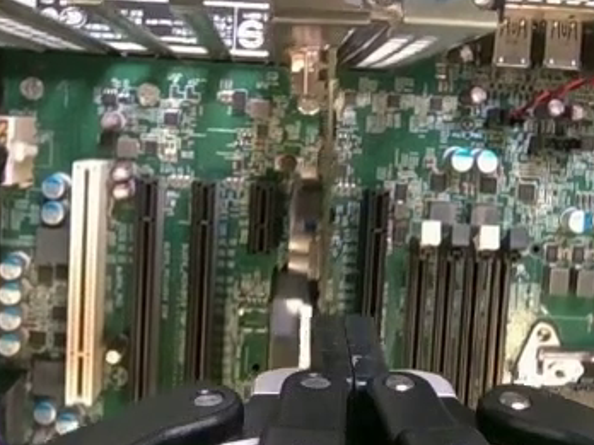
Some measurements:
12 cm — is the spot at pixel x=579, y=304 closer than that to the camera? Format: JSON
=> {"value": false}
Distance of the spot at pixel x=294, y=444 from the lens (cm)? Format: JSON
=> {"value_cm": 9.4}
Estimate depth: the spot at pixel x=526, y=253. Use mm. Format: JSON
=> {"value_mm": 252}
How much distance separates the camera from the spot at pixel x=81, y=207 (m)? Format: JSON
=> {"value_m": 0.231}
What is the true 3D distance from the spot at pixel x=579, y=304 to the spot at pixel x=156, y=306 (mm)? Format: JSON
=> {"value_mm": 158}
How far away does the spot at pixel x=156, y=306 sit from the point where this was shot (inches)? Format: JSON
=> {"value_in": 9.7}
